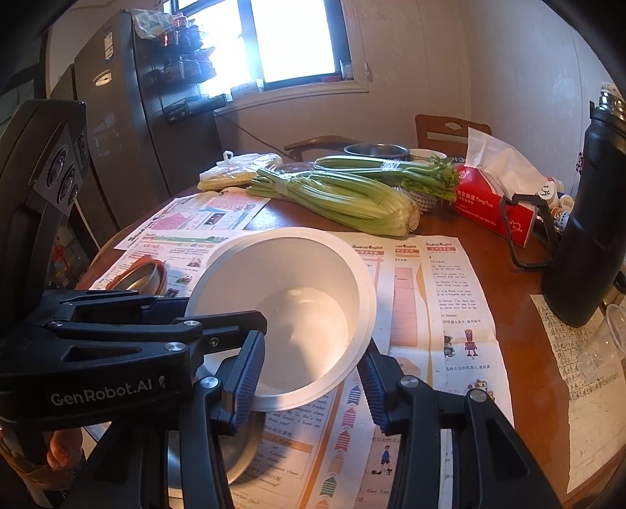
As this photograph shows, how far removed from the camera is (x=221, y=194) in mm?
553

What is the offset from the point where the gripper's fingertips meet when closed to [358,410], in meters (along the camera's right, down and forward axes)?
(0.037, 0.070, 0.035)

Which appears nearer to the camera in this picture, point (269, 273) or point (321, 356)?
point (321, 356)

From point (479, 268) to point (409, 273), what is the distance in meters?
0.11

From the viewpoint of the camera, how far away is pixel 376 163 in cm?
40.6

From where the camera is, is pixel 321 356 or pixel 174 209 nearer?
pixel 321 356

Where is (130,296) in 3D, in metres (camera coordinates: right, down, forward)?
(-0.112, 0.014, 0.118)

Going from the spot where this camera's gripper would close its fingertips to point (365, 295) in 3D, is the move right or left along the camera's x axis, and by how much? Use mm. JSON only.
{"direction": "right", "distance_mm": 25}

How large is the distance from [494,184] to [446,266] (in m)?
0.18

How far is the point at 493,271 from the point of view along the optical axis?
0.837 feet

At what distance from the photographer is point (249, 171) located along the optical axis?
56.2 centimetres

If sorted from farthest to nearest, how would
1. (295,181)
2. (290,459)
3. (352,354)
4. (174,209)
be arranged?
(174,209) > (295,181) > (290,459) > (352,354)

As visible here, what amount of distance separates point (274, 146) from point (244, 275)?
4.596 ft

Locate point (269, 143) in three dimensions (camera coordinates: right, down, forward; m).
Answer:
(-0.253, -0.796, 1.302)

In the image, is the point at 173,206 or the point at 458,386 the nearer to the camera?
the point at 458,386

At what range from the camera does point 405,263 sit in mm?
288

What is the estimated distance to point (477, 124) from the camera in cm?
80.5

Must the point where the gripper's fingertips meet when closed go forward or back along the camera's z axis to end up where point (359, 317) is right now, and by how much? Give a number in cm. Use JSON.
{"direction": "back", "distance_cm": 2.3}

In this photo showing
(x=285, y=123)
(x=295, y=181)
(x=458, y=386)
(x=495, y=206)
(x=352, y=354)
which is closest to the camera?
(x=352, y=354)

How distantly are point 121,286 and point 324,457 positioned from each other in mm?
366

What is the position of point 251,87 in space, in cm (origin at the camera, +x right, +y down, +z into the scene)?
(-34.8, -109.8, 106.9)

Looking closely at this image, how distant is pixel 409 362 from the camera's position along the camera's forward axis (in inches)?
7.42

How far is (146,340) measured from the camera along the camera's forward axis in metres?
0.07

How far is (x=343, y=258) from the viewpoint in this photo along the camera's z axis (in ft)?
0.43

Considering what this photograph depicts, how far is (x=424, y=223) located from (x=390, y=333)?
9.00 inches

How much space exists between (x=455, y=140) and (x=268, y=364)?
1.32 meters

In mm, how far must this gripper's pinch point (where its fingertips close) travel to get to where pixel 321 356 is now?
19
